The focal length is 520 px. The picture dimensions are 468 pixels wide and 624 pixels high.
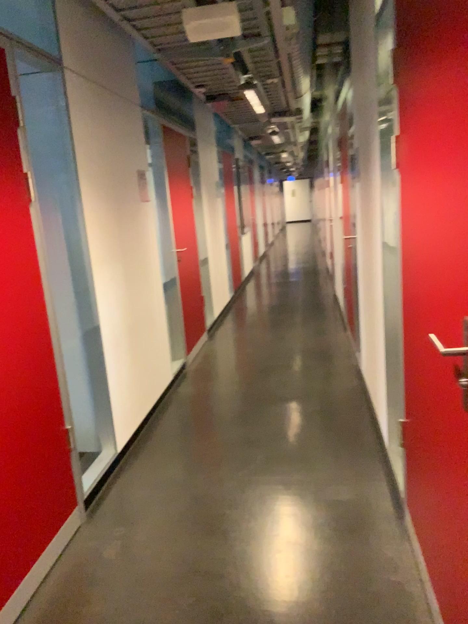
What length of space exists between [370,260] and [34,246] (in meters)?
1.83

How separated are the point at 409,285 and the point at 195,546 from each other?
141 centimetres

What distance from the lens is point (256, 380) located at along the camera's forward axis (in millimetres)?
4223

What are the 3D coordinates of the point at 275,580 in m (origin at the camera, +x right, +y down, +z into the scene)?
(0.16, 1.06, 2.00)

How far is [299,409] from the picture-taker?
357cm

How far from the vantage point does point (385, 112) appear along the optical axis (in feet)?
7.12

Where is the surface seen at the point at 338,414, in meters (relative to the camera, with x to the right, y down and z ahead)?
(0.70, 0.72, 3.43)

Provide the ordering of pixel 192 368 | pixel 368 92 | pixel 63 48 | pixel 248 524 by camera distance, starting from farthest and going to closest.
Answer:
pixel 192 368 → pixel 368 92 → pixel 63 48 → pixel 248 524

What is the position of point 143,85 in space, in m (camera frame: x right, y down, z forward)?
(-0.64, -1.57, 3.73)

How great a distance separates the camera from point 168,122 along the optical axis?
4.40 m

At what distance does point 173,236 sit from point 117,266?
4.66 ft

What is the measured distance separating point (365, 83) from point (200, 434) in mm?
2282

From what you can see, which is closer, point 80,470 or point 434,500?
point 434,500

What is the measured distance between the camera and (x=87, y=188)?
2.76 metres

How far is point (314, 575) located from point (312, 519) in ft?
1.16

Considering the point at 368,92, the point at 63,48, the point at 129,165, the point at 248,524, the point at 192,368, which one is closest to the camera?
the point at 248,524

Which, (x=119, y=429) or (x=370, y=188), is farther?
(x=119, y=429)

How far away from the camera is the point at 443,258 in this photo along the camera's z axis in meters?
1.37

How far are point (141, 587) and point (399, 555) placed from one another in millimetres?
1023

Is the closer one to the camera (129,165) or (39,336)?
(39,336)

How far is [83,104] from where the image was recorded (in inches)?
108

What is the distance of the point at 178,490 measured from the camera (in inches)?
106

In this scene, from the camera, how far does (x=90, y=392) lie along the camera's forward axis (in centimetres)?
295
